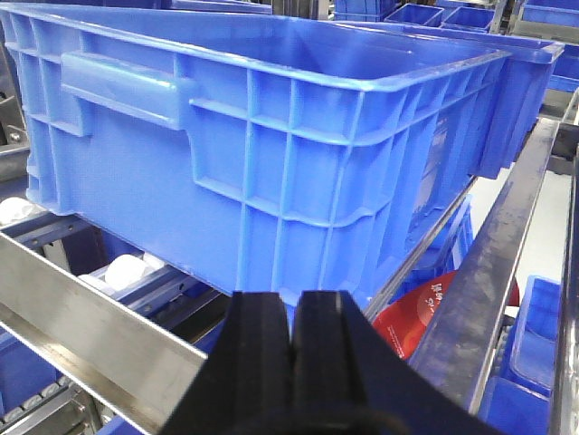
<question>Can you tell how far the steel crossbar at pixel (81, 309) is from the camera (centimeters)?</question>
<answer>28.4 cm</answer>
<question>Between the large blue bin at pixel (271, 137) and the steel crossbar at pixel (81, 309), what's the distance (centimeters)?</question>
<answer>16.7 cm</answer>
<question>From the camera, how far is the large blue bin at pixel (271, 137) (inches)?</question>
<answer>9.0 in</answer>
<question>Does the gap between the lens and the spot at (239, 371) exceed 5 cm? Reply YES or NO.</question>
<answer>YES</answer>
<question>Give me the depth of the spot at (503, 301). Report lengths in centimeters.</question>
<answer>31.2 cm</answer>
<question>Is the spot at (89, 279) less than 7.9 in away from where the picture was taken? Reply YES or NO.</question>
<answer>NO</answer>
